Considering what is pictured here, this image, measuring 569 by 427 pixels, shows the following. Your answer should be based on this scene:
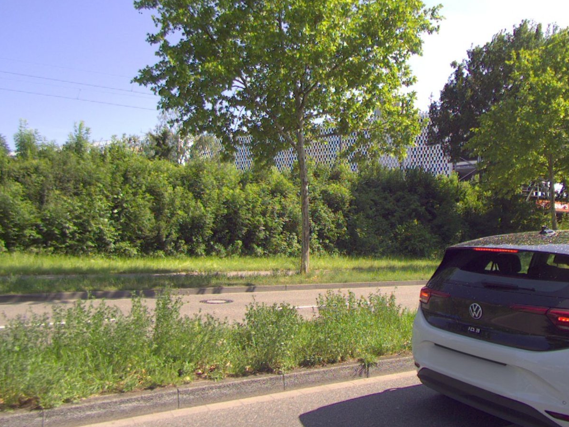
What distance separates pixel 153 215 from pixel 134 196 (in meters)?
1.37

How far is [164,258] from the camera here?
2203cm

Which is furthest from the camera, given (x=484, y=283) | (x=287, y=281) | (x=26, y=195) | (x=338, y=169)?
(x=338, y=169)

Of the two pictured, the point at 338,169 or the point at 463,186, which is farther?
the point at 463,186

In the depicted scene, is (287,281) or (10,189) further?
(10,189)

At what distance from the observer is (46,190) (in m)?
24.7

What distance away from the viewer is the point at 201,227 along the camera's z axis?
2517 cm

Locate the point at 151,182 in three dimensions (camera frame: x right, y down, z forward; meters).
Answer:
(-7.45, -1.67, 26.99)

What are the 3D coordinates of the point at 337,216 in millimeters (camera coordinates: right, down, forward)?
(3523, 222, 31090)

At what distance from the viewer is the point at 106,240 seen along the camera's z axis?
921 inches

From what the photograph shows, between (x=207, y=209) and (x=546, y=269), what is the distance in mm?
23287

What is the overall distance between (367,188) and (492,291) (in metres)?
34.6

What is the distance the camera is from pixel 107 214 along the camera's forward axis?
25.3 m

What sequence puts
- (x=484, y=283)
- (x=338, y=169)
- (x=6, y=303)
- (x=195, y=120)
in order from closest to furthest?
1. (x=484, y=283)
2. (x=6, y=303)
3. (x=195, y=120)
4. (x=338, y=169)

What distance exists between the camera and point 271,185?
30.0m

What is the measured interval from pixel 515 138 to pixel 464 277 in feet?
64.5

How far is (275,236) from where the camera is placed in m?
26.8

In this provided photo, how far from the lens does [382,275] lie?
15322mm

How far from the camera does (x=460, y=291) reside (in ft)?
10.5

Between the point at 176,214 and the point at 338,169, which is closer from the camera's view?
the point at 176,214

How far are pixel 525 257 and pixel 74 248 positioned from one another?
2249cm

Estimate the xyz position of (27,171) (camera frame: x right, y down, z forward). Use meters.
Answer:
(-13.46, -2.08, 25.49)

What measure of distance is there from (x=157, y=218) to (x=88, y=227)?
3309 millimetres
